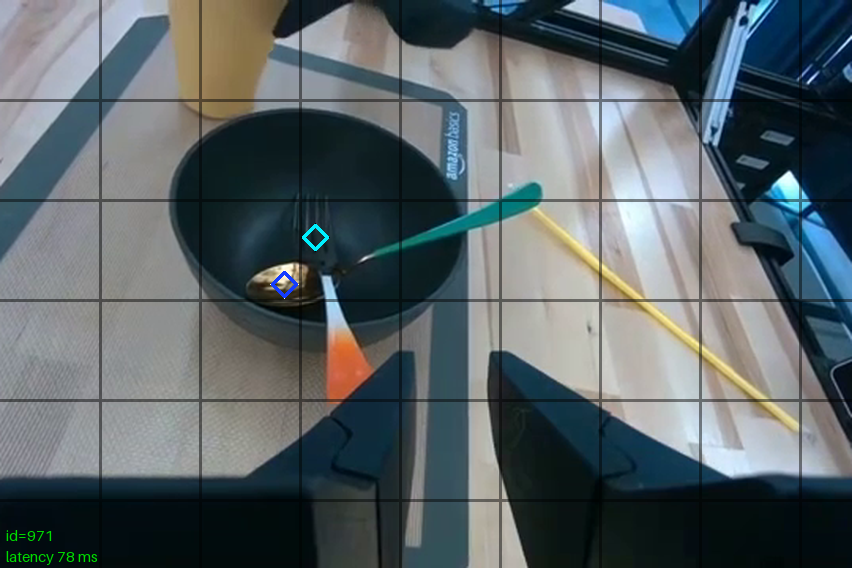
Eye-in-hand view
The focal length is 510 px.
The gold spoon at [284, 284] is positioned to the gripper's left.
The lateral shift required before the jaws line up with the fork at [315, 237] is 0.069m to the left.
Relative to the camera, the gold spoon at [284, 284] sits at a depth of 0.293m.
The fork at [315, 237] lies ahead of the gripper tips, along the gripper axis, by 0.211m.
